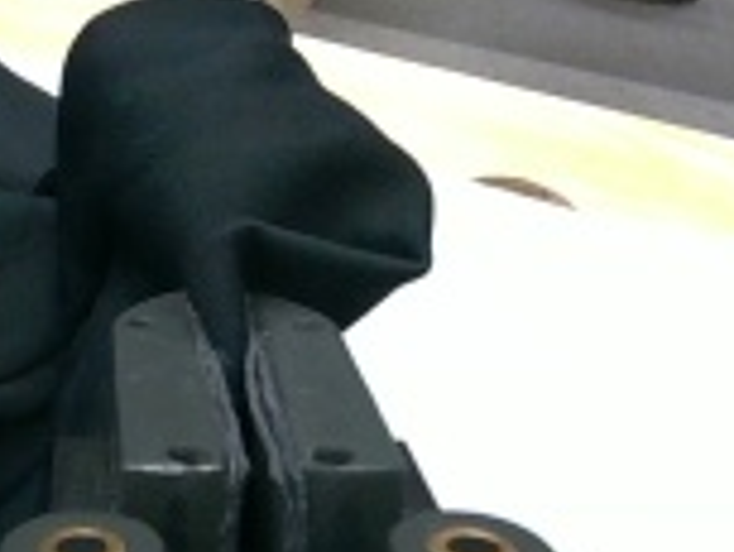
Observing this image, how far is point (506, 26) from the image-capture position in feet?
5.565

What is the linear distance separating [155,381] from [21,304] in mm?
76

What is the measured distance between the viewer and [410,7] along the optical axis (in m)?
1.720

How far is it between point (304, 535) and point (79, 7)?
0.438 meters

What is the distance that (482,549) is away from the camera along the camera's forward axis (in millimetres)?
74

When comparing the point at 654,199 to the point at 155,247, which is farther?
the point at 654,199

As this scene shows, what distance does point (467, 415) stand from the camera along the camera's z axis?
0.947 ft

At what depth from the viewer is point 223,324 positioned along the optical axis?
106mm

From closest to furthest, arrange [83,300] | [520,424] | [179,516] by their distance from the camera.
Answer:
[179,516] < [83,300] < [520,424]

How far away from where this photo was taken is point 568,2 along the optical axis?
176.7cm

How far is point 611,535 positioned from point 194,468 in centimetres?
20.6

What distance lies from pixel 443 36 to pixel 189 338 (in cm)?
160.5

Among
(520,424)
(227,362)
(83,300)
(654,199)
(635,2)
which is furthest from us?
(635,2)

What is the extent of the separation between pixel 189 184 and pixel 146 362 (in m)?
0.031

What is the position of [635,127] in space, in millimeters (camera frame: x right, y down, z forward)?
(99, -57, 437)

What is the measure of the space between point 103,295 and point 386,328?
0.558 feet

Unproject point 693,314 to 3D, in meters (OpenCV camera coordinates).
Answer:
(0.090, 0.012, 0.329)

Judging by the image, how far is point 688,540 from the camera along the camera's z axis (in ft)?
0.879

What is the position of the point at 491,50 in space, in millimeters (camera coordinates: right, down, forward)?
(172, -333, 1639)

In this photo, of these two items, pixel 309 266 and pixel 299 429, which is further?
pixel 309 266

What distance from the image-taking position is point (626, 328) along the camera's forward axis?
32.1 cm

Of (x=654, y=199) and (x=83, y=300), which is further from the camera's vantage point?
(x=654, y=199)

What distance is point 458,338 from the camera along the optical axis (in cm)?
31.0
